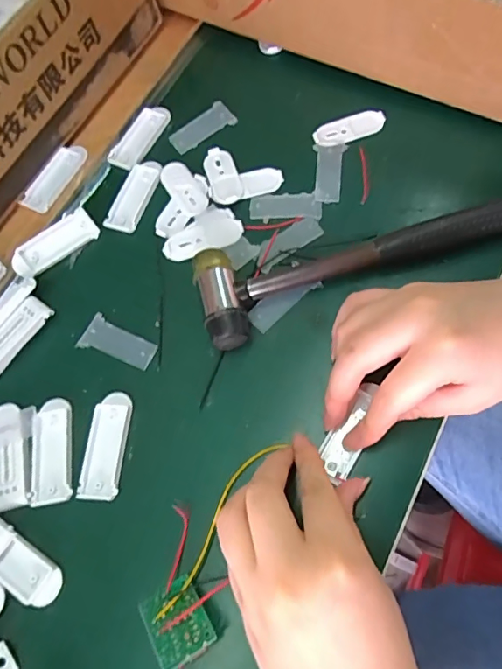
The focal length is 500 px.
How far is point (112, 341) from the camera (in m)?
0.303
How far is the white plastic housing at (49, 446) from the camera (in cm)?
28.1
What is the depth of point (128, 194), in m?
0.340
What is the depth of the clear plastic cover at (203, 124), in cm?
36.2
